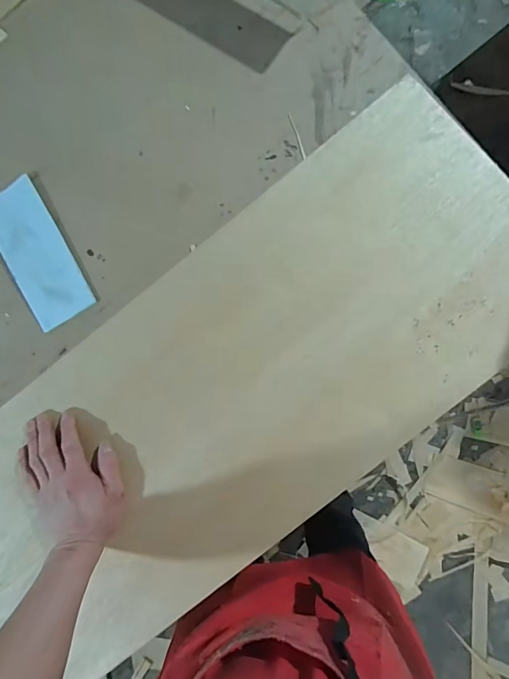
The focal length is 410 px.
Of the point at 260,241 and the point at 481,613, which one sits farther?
the point at 481,613

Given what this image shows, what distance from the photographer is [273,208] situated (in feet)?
1.785

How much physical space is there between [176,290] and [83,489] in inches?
11.37

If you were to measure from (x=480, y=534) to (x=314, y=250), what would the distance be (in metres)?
1.231

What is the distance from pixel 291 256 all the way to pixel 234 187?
5.88 inches

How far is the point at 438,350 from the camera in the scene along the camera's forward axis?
517 mm

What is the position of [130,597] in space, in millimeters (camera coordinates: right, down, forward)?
(-172, 357, 555)

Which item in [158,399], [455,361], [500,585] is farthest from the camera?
[500,585]

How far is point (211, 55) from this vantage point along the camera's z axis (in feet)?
2.026

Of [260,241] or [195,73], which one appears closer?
[260,241]

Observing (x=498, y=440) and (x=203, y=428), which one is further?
(x=498, y=440)

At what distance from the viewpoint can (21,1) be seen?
2.224 ft

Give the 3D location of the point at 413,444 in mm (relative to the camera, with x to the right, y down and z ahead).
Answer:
(529, 348, 1334)

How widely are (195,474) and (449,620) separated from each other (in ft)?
3.981

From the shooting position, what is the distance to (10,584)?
0.584 metres

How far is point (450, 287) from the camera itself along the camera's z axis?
0.519 meters

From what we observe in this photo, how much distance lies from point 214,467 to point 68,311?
0.326 metres

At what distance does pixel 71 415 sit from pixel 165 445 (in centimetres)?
13.7

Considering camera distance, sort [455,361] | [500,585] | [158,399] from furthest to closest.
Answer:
[500,585] > [158,399] > [455,361]

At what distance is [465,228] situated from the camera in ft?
1.707

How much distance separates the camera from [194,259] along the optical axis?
1.837 feet

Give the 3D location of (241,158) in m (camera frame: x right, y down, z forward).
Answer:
(-0.019, -0.267, 0.607)

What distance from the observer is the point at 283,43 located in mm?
619
